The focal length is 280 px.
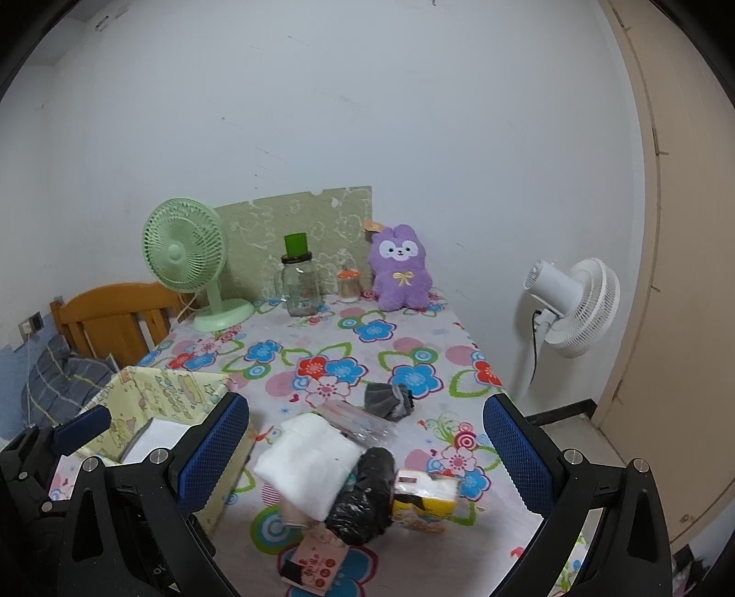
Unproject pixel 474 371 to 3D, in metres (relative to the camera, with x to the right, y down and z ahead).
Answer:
(0.170, 0.088, 0.410)

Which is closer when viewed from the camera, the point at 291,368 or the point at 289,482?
the point at 289,482

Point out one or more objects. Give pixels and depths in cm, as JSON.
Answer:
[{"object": "white towel", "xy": [312, 464], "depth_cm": 21.6}]

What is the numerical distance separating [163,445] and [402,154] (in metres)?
0.779

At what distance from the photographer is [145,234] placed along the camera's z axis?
473mm

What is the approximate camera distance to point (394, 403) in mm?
322

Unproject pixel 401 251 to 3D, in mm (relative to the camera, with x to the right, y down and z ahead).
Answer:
(85, -148, 646)

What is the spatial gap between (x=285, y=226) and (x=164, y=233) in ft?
1.063

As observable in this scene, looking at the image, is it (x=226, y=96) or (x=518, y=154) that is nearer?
(x=226, y=96)

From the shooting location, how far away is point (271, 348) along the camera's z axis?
522 millimetres

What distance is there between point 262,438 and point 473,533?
10.40 inches

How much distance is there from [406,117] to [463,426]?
2.315 ft

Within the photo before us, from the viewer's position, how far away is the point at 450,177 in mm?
664

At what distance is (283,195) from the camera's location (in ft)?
2.213

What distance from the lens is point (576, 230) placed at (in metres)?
0.713

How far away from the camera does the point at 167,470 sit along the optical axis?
60 mm

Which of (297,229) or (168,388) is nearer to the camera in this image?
(168,388)

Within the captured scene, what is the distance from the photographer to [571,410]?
1056mm
